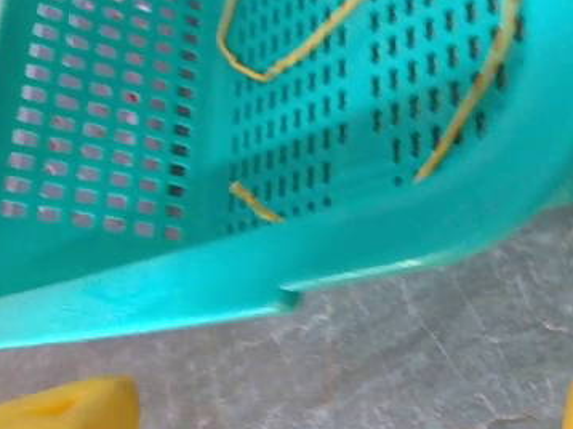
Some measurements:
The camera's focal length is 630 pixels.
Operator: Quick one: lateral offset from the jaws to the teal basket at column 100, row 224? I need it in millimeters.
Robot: Left by 111 millimeters.
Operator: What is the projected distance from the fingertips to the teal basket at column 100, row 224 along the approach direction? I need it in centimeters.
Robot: Approximately 16.8 centimeters.
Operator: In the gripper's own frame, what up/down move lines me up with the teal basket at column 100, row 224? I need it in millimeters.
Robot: Down by 69 millimeters.
